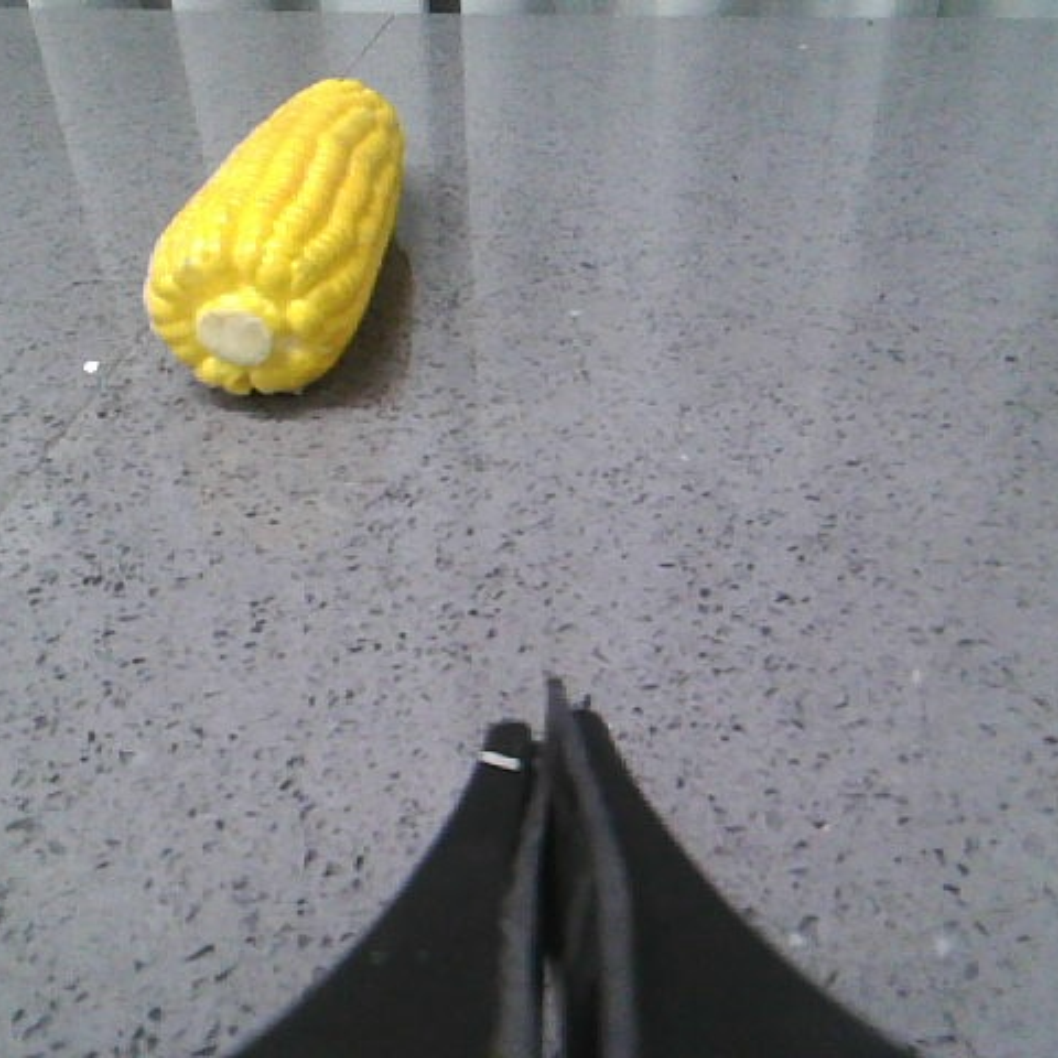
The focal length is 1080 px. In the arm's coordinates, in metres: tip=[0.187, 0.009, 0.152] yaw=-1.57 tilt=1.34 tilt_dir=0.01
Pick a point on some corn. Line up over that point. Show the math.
Corn: pixel (285, 230)
Spot straight below the gripper: (573, 1033)
Error right in the image ≈ -0.061 m
Error up in the image ≈ 0.167 m
Image right, in the arm's axes = (cos(yaw), sin(yaw)) = (cos(-1.57), sin(-1.57)) = (0.001, -1.000)
Image up, in the arm's axes = (-sin(yaw), cos(yaw)) = (1.000, 0.001)
Move = error right · image right + error up · image up = -0.061 · (0.001, -1.000) + 0.167 · (1.000, 0.001) = (0.167, 0.061) m
New position = tip + move = (0.187, 0.009) + (0.167, 0.061) = (0.354, 0.070) m
Distance to move = √(0.167² + 0.061²) = 0.178 m
Already lined up (within 0.02 m)? 0.178 ≥ 0.02, so no
